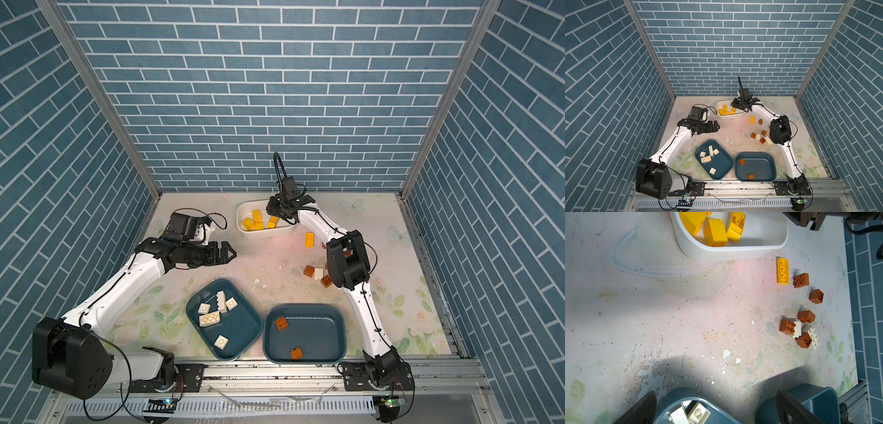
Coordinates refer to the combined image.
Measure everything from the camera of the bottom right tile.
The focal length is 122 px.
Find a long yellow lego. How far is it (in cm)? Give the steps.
Position in the image: (782, 270)
Edge pixels: (782, 258), (783, 284)
Apparent span = sqrt((783 - 782)**2 + (284 - 258)**2) = 26 px
True span ~ 7.0 cm
Depth = focal length * true span / apparent span = 122 * 7.0 / 26 = 32.8 cm
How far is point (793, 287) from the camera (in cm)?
37.4
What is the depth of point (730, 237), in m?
0.269
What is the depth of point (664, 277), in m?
0.225
